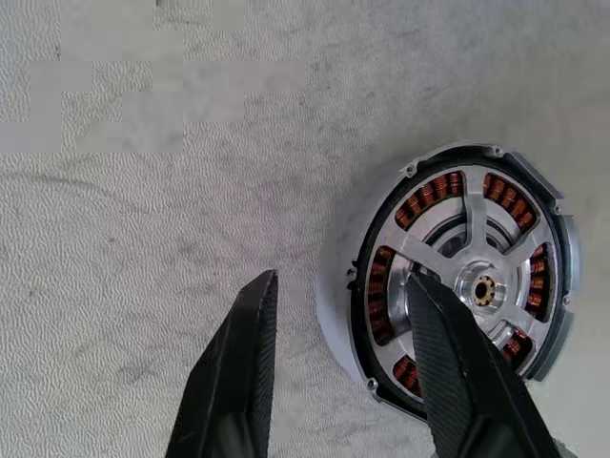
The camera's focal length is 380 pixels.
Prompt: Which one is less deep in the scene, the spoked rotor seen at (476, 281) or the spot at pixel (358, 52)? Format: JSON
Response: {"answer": "spoked rotor seen at (476, 281)"}

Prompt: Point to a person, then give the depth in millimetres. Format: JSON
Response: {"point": null, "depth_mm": null}

